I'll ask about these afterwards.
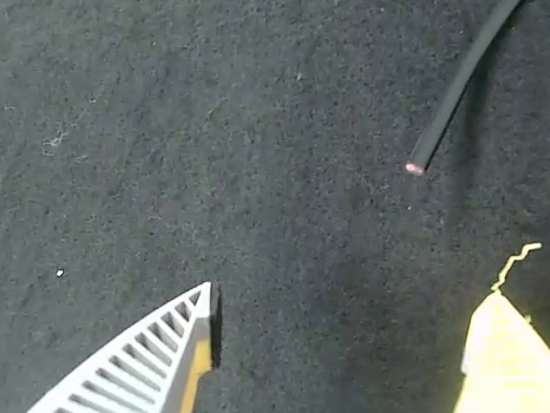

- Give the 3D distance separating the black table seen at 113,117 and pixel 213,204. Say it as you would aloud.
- Five centimetres
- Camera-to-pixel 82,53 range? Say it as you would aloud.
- Twenty centimetres
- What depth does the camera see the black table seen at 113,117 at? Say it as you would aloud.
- Nineteen centimetres
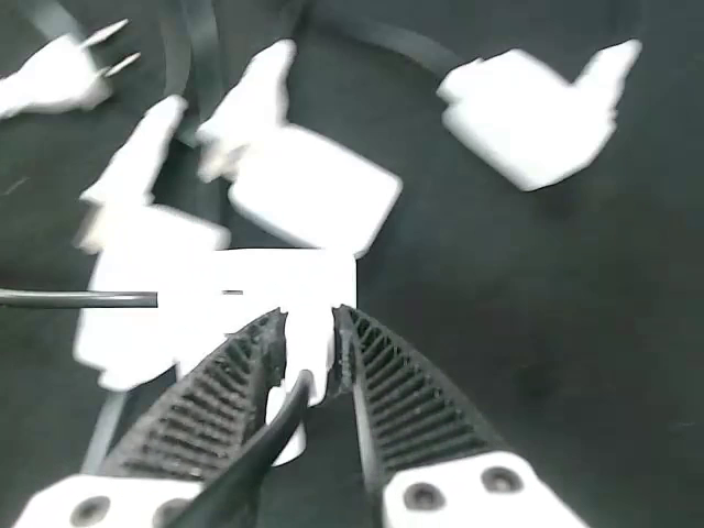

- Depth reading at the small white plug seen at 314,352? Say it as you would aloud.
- Twelve centimetres
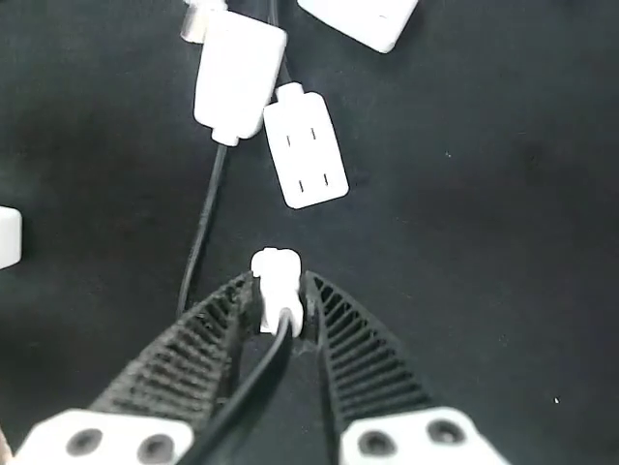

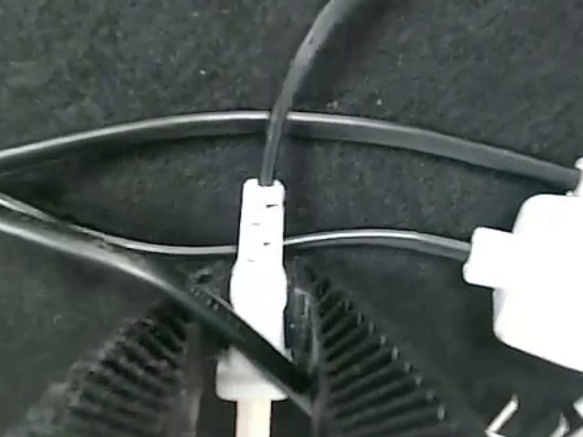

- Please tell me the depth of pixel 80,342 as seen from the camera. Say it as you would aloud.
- Thirteen centimetres
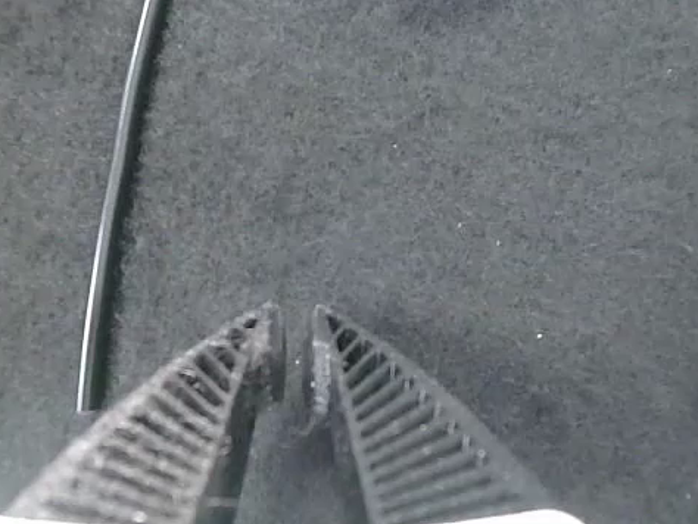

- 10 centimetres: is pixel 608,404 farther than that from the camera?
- Yes
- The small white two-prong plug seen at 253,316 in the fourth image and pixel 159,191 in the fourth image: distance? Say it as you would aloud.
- Three centimetres
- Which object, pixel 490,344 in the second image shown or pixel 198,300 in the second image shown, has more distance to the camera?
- Pixel 490,344 in the second image shown
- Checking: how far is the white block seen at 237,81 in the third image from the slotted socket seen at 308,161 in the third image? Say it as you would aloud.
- Five centimetres
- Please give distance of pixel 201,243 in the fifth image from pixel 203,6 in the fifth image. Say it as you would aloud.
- Five centimetres
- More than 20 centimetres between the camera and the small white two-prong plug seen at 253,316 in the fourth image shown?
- No
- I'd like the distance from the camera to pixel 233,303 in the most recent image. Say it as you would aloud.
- Fourteen centimetres
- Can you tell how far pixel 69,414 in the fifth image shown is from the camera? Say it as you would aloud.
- Fourteen centimetres
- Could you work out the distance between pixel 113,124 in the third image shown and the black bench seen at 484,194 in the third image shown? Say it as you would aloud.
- Nineteen centimetres
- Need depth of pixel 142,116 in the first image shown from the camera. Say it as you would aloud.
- Nineteen centimetres
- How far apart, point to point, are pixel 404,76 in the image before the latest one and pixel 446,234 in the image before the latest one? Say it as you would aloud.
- Three centimetres
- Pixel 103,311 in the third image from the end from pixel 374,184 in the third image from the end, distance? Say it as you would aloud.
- Sixteen centimetres
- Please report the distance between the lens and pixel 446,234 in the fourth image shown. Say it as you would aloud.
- Twelve centimetres
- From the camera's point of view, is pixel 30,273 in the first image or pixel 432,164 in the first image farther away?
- Pixel 30,273 in the first image
